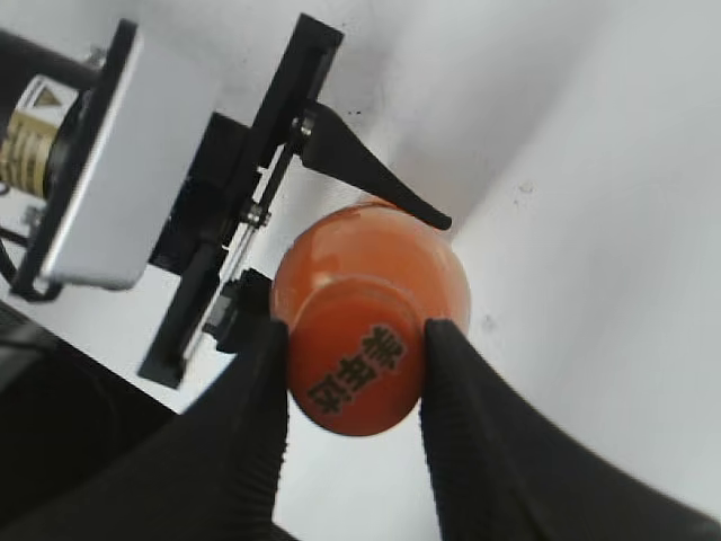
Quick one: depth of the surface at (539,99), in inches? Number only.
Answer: 13.0
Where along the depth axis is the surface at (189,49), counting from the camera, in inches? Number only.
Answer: 13.7
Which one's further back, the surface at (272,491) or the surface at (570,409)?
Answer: surface at (570,409)
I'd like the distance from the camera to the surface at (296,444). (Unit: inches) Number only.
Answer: 14.5
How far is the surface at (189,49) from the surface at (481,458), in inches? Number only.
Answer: 13.3
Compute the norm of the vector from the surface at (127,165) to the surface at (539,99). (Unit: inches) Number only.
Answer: 10.3
